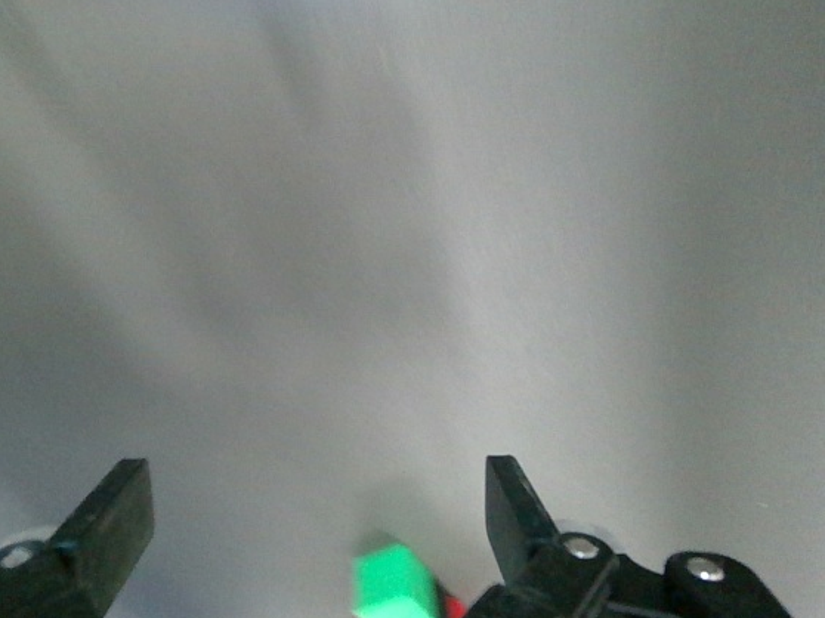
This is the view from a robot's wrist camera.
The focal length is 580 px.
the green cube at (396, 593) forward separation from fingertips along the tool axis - 15.9cm
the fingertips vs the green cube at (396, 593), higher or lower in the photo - Higher
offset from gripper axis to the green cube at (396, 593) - Right by 3.4cm / down by 13.7cm
